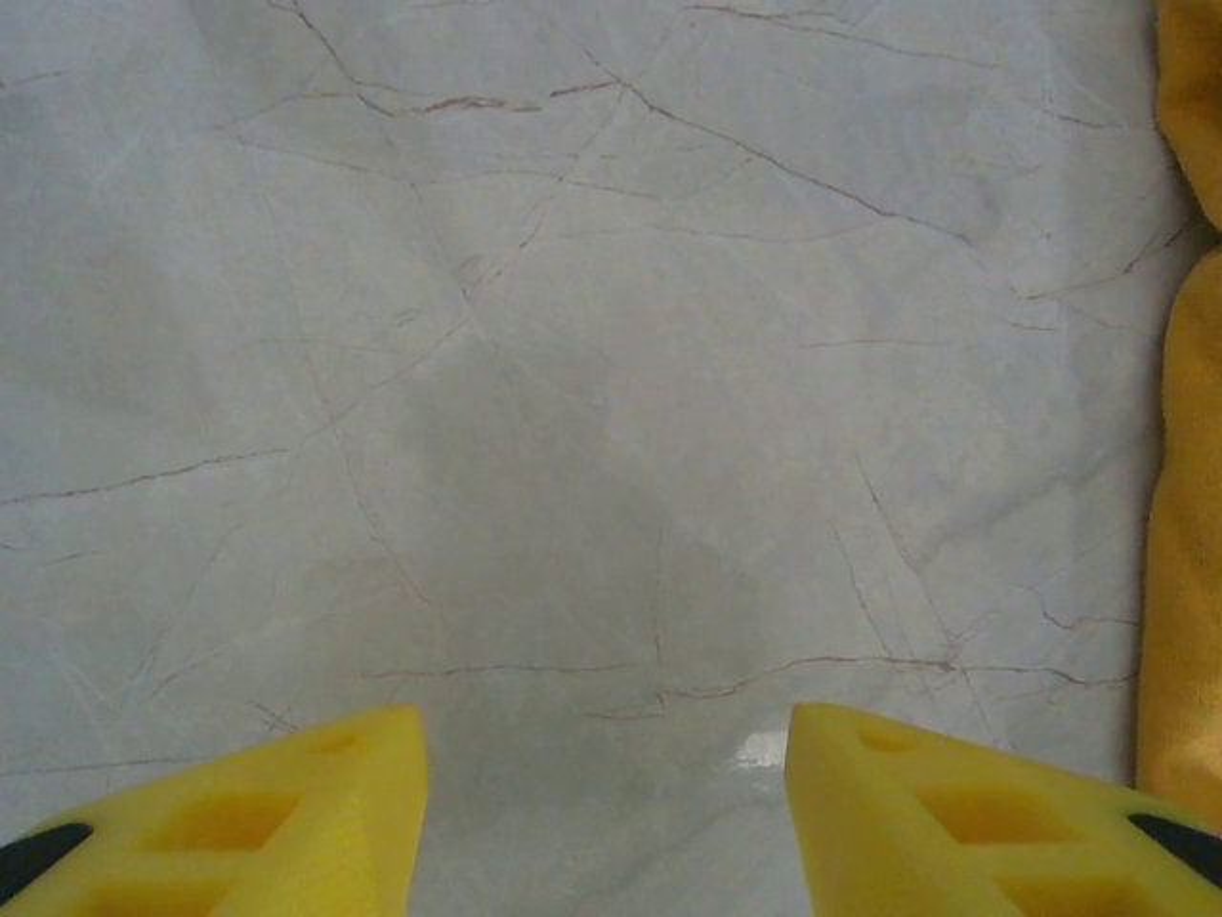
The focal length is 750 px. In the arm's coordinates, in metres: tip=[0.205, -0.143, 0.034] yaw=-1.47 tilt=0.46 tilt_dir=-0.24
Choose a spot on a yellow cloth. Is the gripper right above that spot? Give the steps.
Yellow cloth: at (1180, 640)
Spot straight below the gripper: (584, 694)
Offset right in the image ≈ 0.094 m
Offset up in the image ≈ 0.006 m
Image right, in the arm's axes = (cos(yaw), sin(yaw)) = (cos(-1.47), sin(-1.47)) = (0.101, -0.995)
Image up, in the arm's axes = (-sin(yaw), cos(yaw)) = (0.995, 0.101)
Move = offset right × image right + offset up × image up = 0.094 × (0.101, -0.995) + 0.006 × (0.995, 0.101) = (0.015, -0.093) m
New position = tip + move = (0.205, -0.143) + (0.015, -0.093) = (0.220, -0.236) m
Length of the move = √(0.015² + (-0.093)²) = 0.094 m
Lined up (within 0.02 m)? 0.094 ≥ 0.02, so no
